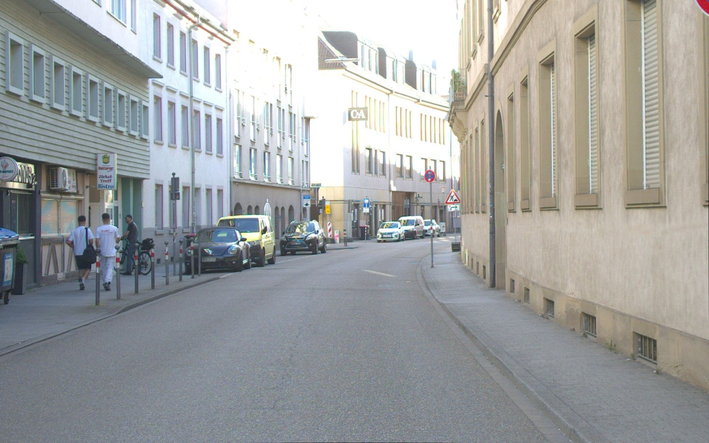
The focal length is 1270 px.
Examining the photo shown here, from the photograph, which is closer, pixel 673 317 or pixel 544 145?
pixel 673 317

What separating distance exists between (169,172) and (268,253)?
178 inches

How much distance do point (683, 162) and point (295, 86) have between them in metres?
60.1

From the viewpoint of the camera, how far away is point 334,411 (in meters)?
10.4

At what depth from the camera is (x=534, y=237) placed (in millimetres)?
22345

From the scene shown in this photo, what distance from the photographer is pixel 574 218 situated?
690 inches

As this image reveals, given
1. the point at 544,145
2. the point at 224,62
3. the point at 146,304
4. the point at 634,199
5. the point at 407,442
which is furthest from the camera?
the point at 224,62

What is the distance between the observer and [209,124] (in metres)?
52.1

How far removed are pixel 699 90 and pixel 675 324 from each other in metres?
2.33

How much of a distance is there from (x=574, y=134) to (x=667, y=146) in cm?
440

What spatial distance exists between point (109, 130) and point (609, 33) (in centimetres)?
2220

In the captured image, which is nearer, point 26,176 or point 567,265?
point 567,265

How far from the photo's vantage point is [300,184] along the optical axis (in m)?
71.7

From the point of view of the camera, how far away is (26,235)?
78.0 ft

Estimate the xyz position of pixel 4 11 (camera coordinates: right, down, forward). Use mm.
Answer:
(-6849, -4017, 24941)

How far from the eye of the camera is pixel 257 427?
963cm

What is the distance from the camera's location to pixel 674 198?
1198 cm

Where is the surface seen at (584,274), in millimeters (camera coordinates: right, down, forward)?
(3072, 749, 16727)

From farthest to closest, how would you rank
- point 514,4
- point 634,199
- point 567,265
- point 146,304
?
1. point 514,4
2. point 146,304
3. point 567,265
4. point 634,199

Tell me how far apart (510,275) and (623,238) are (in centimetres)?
1419

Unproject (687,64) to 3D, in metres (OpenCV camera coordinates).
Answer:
(3.07, -1.38, 11.55)

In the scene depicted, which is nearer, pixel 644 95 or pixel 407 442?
pixel 407 442

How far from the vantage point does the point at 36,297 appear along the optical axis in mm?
25054
